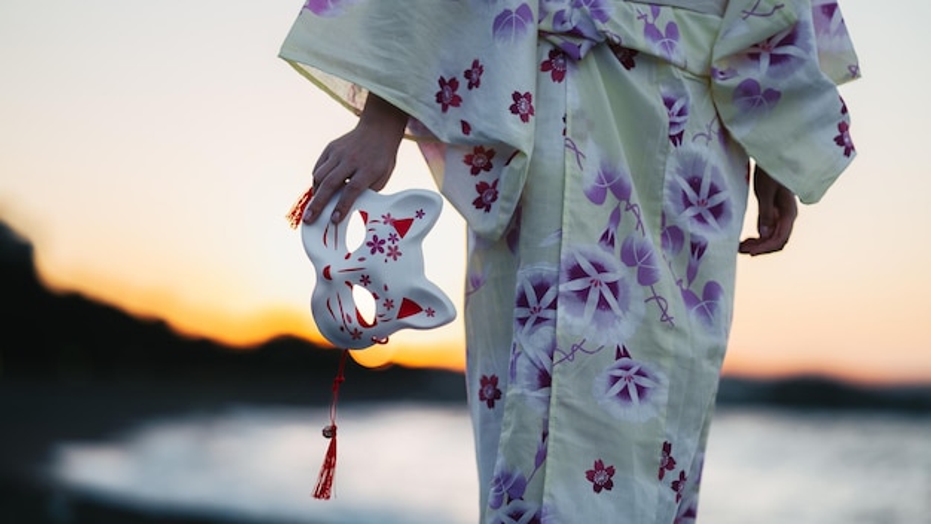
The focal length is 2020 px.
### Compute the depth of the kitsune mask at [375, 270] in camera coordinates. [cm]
I'd estimate 214.9 cm.

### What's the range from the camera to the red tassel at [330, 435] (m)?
Maybe 2.239 m.

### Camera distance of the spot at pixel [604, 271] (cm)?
Somewhere near 214.6 cm.

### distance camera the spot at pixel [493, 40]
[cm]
Depth: 215.8 cm.

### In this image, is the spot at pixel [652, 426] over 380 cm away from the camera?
Nope.

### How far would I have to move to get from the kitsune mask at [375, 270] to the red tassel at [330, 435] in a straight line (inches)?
About 8.3 in apart.

